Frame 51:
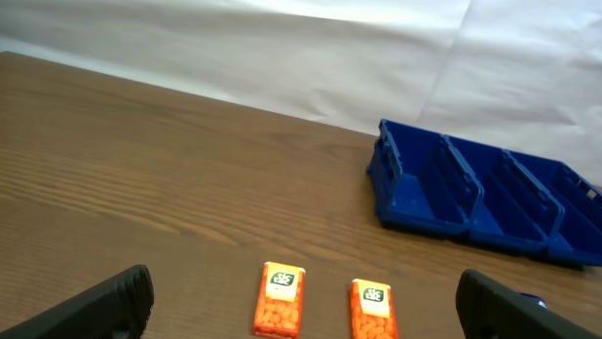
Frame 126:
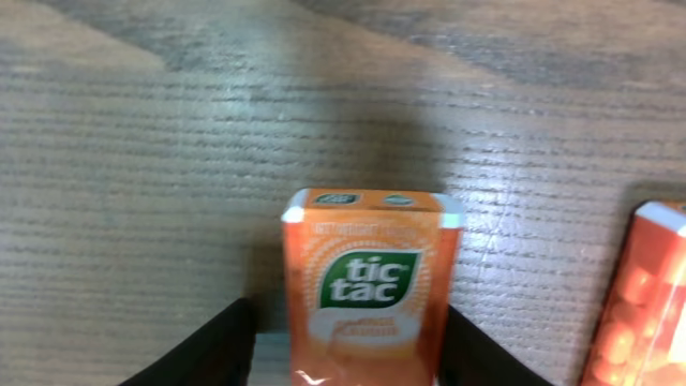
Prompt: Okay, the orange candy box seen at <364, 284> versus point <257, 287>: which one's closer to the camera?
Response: That's the orange candy box seen at <364, 284>.

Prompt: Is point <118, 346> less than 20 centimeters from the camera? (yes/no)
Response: Yes.

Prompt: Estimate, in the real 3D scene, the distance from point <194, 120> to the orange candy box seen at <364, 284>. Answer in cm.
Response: It comes to 5.4 centimeters.

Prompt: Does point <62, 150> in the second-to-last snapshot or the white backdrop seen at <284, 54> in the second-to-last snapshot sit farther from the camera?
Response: The white backdrop seen at <284, 54> in the second-to-last snapshot is deeper.

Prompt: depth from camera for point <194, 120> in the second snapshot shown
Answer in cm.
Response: It's about 8.1 centimeters away.

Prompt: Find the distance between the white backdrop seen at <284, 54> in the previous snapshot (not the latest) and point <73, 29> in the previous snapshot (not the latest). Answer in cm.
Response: 36.7 centimeters or so.

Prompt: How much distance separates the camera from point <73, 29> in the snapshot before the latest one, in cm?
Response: 53.5 centimeters or so.

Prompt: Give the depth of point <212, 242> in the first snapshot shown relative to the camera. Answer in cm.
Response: About 31.2 centimeters from the camera.

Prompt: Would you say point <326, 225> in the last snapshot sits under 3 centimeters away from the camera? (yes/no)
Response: No.

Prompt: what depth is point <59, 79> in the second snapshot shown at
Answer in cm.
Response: Its depth is about 7.8 centimeters.

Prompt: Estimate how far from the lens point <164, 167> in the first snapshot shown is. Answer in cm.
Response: 39.3 centimeters.

